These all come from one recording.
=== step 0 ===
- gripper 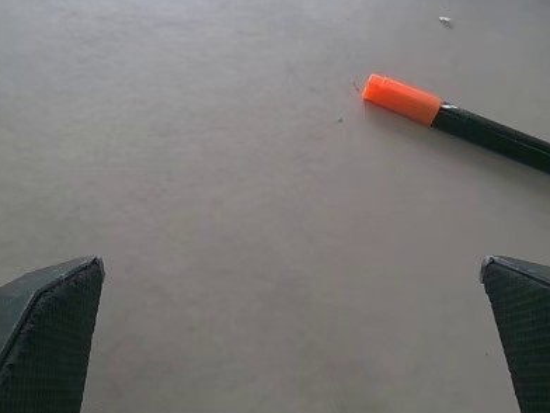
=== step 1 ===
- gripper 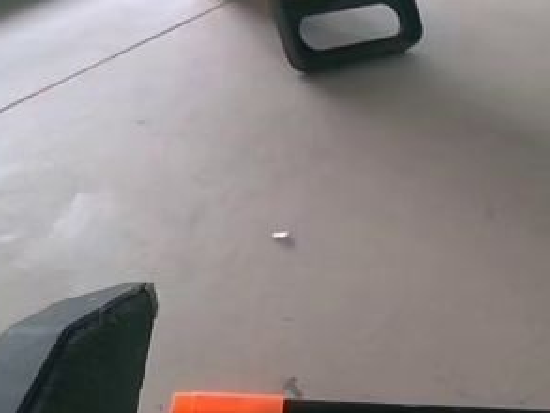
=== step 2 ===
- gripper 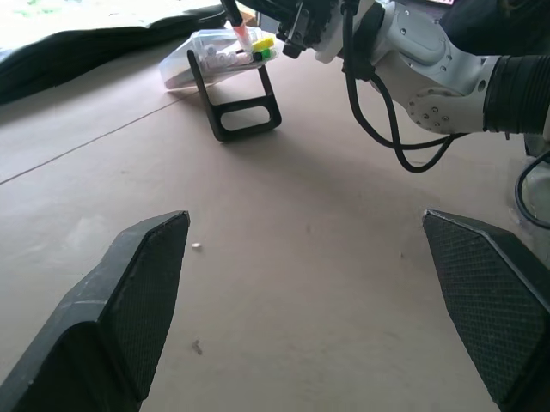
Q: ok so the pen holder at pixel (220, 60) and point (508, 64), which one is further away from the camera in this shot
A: Out of the pen holder at pixel (220, 60) and point (508, 64), the one further from the camera is the pen holder at pixel (220, 60).
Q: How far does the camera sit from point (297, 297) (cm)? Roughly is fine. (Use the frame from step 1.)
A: Measured from the camera, point (297, 297) is 26 cm away.
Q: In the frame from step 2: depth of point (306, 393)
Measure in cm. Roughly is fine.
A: The camera is separated from point (306, 393) by 17 cm.
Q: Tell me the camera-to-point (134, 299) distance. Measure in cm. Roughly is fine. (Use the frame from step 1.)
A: The distance between the lens and point (134, 299) is 9 cm.
